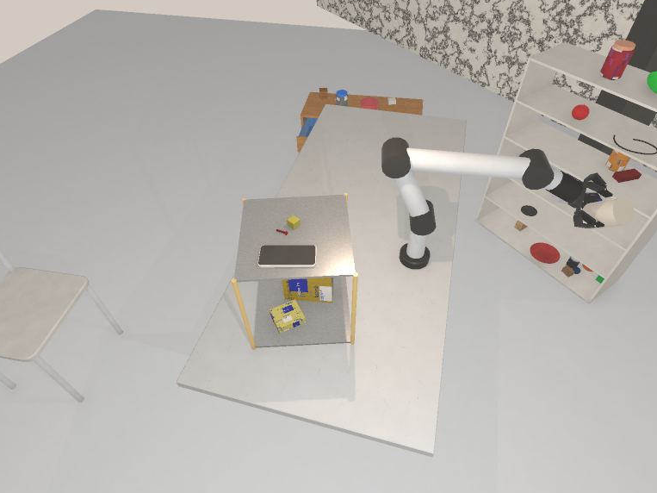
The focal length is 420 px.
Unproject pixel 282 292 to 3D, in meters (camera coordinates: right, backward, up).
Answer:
(-0.152, -1.377, -0.151)

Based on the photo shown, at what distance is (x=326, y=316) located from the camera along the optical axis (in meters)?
1.311

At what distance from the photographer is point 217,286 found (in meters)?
2.502

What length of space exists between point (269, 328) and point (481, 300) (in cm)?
153.0

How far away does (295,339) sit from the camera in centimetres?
125.9

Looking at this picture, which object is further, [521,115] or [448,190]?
[521,115]

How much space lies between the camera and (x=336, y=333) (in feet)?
4.164

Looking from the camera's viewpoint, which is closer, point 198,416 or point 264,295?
point 264,295

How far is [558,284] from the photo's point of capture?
2.468 metres

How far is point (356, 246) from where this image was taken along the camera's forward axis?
1.517 metres

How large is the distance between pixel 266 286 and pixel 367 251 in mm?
377

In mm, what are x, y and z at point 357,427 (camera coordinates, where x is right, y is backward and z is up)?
(75, -1090, -467)

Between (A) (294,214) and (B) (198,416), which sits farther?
(B) (198,416)

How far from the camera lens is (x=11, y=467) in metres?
1.843

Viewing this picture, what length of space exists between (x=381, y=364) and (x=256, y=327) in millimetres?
391

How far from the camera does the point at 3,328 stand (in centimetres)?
178.9

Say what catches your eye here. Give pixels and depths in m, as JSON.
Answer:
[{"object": "box", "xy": [287, 316], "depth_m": 1.279}, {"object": "mug", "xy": [611, 212], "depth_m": 1.197}, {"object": "phone", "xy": [288, 256], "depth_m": 1.050}]

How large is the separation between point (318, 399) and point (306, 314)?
0.891 ft
